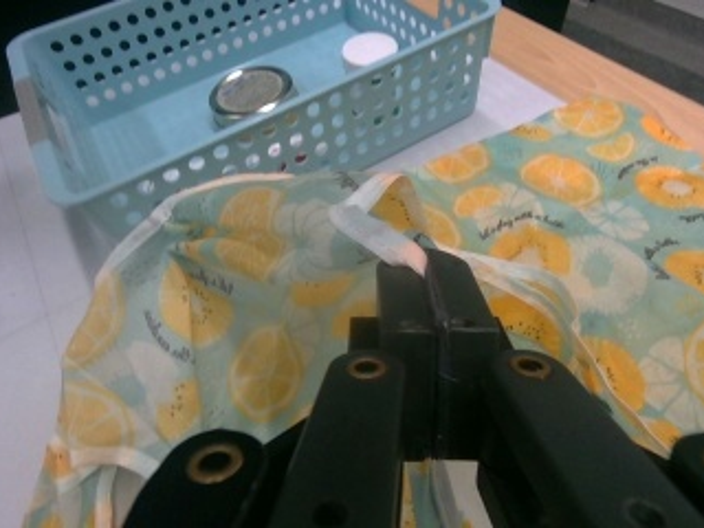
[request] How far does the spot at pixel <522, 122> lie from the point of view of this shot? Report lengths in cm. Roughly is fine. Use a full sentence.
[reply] The distance between the lens and the spot at pixel <522, 122> is 36 centimetres.
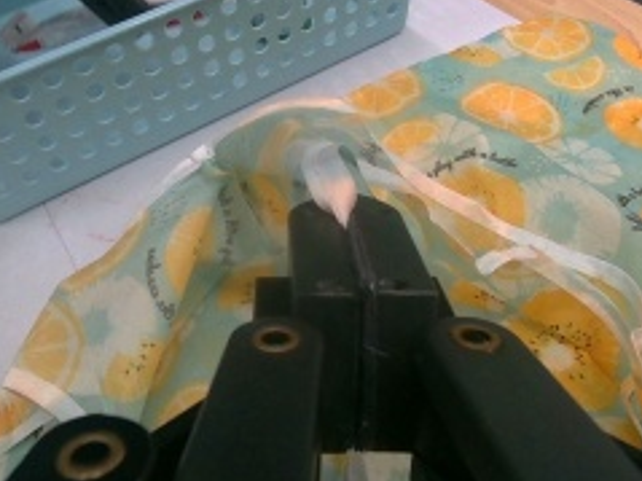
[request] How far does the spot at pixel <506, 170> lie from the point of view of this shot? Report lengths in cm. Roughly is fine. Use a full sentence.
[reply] The distance between the lens and the spot at pixel <506, 170> is 27 centimetres.
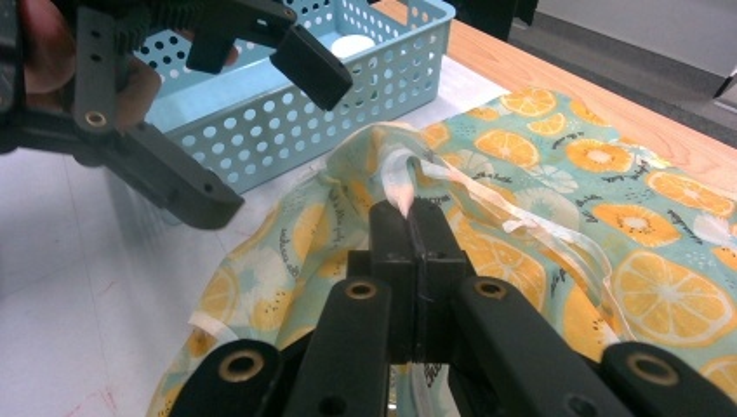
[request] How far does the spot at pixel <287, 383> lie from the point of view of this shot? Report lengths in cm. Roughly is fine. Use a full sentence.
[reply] The distance between the lens and the spot at pixel <287, 383> is 6 centimetres.
